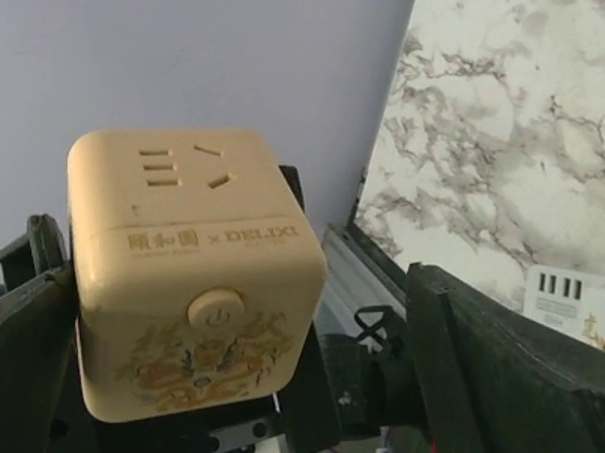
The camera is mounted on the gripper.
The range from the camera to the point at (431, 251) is 60.6cm.
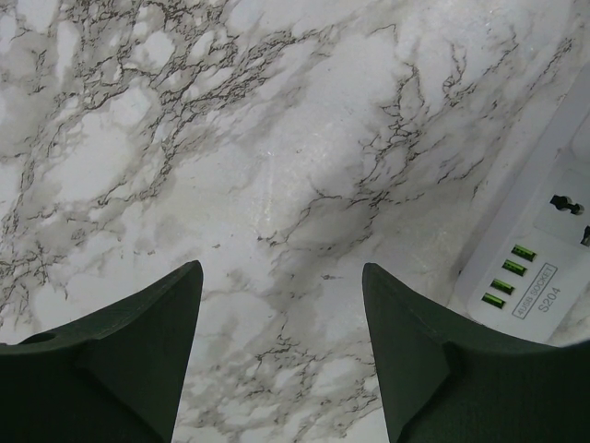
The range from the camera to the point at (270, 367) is 27.3cm.
